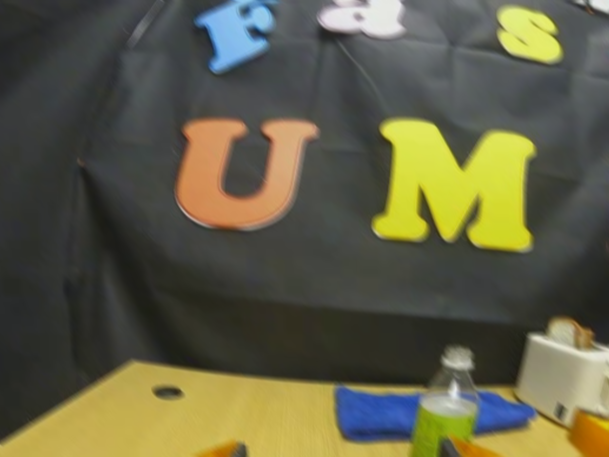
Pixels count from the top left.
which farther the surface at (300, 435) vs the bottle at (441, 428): surface at (300, 435)
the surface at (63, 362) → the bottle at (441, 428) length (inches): 31.0
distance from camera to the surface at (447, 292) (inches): 27.2
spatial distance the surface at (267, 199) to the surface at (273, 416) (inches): 18.4
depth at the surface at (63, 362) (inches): 26.3
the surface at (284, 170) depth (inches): 30.6
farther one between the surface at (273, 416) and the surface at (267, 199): surface at (267, 199)
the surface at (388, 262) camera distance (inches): 28.2
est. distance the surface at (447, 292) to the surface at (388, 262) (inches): 5.4
